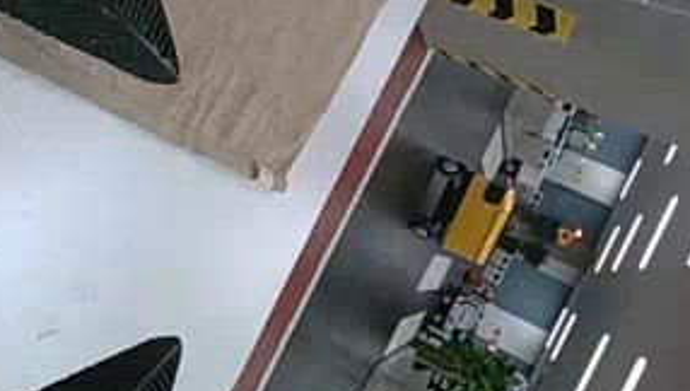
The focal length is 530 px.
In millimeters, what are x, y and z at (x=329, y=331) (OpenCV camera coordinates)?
(-116, 1063, 4083)

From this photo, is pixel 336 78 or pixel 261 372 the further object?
pixel 261 372

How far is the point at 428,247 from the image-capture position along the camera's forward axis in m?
6.272

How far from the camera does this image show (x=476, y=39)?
8.525 ft

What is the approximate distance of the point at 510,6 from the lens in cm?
219.0

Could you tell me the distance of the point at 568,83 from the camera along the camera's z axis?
2.547 metres

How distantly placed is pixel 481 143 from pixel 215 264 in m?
6.058

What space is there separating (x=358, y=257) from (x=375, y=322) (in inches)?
69.93

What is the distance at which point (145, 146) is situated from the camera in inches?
14.32

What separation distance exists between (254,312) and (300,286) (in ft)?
8.154

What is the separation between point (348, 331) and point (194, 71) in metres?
4.446

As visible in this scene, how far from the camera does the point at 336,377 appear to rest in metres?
5.016

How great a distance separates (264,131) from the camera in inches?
17.99

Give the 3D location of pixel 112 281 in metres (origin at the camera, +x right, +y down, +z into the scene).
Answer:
(-0.168, 0.062, 0.391)

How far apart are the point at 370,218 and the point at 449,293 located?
22.031 ft

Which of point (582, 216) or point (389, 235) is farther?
point (582, 216)

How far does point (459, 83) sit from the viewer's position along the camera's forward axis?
14.065 ft

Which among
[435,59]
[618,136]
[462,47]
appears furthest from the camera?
[618,136]

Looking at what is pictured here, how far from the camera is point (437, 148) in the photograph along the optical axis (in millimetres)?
4591

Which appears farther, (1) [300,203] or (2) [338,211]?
(2) [338,211]

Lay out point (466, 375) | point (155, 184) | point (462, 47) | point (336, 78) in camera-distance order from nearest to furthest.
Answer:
point (155, 184), point (336, 78), point (462, 47), point (466, 375)

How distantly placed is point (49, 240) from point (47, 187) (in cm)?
3.7

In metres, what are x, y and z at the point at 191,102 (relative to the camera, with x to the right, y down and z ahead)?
(-0.104, -0.063, 0.368)
